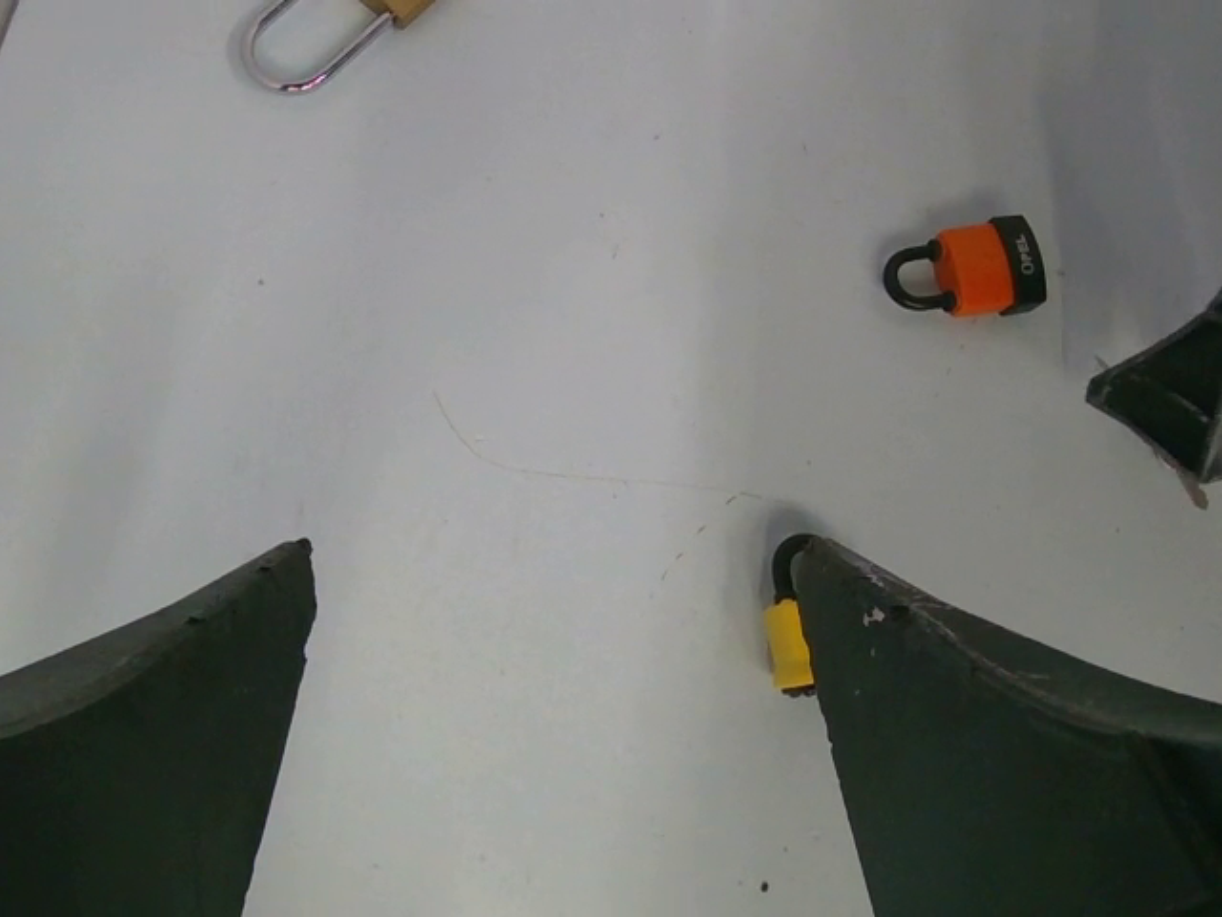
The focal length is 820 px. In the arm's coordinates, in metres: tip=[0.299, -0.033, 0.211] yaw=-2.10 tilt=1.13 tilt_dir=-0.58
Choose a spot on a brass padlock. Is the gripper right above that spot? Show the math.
Brass padlock: pixel (306, 85)
Spot straight below the gripper: (510, 626)
Gap right in the picture: about -0.100 m
Gap up in the picture: about 0.248 m
Picture right, in the arm's axes = (cos(yaw), sin(yaw)) = (cos(-2.10), sin(-2.10)) = (-0.505, -0.863)
Picture up, in the arm's axes = (-sin(yaw), cos(yaw)) = (0.863, -0.505)
Move = gap right * picture right + gap up * picture up = -0.100 * (-0.505, -0.863) + 0.248 * (0.863, -0.505) = (0.265, -0.039) m
New position = tip + move = (0.299, -0.033) + (0.265, -0.039) = (0.564, -0.072) m
Length of the move = sqrt(0.265^2 + (-0.039)^2) = 0.268 m
Lined up (within 0.02 m)? 0.268 >= 0.02, so no
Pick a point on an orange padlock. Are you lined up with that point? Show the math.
Orange padlock: pixel (988, 256)
Spot straight below the gripper: (510, 626)
Gap right in the picture: about 0.221 m
Gap up in the picture: about 0.170 m
Picture right, in the arm's axes = (cos(yaw), sin(yaw)) = (cos(-2.10), sin(-2.10)) = (-0.505, -0.863)
Picture up, in the arm's axes = (-sin(yaw), cos(yaw)) = (0.863, -0.505)
Move = gap right * picture right + gap up * picture up = 0.221 * (-0.505, -0.863) + 0.170 * (0.863, -0.505) = (0.035, -0.277) m
New position = tip + move = (0.299, -0.033) + (0.035, -0.277) = (0.334, -0.310) m
Length of the move = sqrt(0.035^2 + (-0.277)^2) = 0.279 m
Lined up (within 0.02 m)? 0.279 >= 0.02, so no
